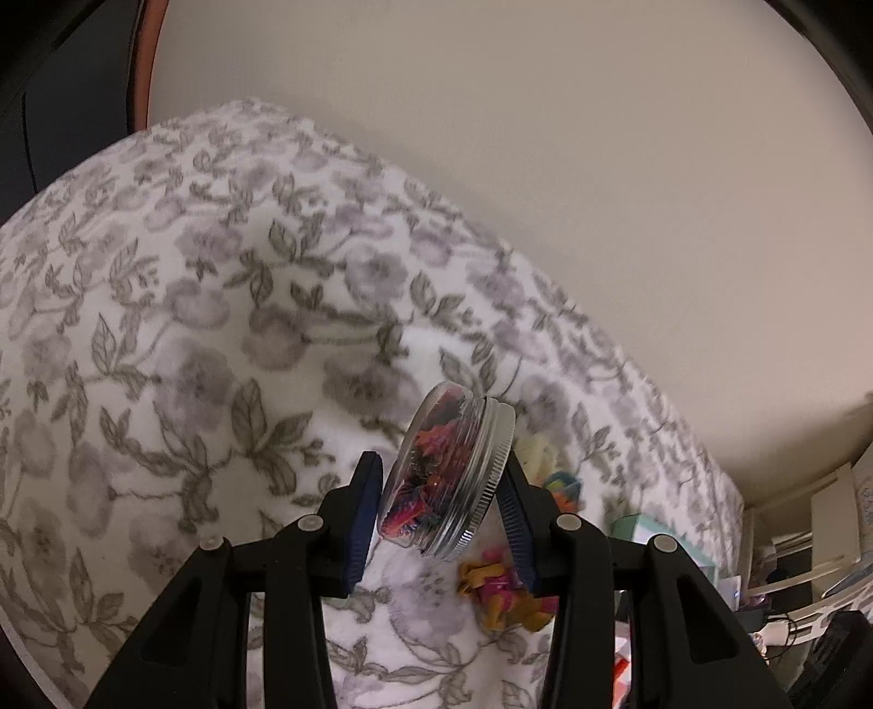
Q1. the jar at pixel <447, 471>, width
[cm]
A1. Roughly 3.5 centimeters.

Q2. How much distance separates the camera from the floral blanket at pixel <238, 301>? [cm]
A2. Roughly 23.4 centimeters.

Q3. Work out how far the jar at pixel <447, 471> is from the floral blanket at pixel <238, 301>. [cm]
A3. Roughly 22.8 centimeters.

